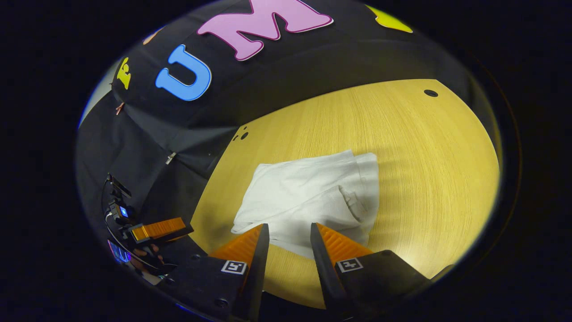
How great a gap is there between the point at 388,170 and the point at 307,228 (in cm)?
20.5

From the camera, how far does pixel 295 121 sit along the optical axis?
0.574m

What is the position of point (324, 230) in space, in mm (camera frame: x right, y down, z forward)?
(38, 76, 128)

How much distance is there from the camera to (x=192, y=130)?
0.825m

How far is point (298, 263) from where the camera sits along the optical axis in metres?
0.214

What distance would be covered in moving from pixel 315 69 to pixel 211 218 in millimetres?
799

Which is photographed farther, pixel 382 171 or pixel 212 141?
pixel 212 141

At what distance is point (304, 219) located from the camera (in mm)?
234

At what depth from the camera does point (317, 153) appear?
0.393 meters

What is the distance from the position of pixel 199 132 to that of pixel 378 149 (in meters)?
1.029

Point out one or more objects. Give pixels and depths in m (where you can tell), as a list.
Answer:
- trousers (313, 196): 0.268 m
- table (424, 170)

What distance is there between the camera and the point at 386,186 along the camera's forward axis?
22.4 centimetres

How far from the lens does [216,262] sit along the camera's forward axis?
0.208ft

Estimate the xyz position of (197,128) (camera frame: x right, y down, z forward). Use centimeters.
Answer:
(-61.4, -28.1, 81.8)

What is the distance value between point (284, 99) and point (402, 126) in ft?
1.719

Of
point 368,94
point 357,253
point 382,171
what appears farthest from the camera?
point 368,94

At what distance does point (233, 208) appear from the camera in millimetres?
455

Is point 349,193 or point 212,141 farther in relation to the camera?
point 212,141
